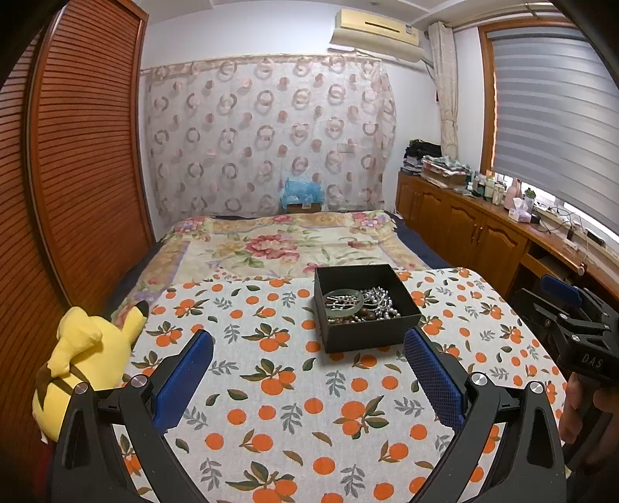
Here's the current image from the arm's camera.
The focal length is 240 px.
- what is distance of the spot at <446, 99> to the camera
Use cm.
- 152.8 cm
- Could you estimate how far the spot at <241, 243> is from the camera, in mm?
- 1230 mm
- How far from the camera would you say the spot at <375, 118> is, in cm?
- 186.2 cm
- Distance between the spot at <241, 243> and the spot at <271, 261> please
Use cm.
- 28.0 cm
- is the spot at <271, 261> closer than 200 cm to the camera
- yes
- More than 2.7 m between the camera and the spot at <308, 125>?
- no
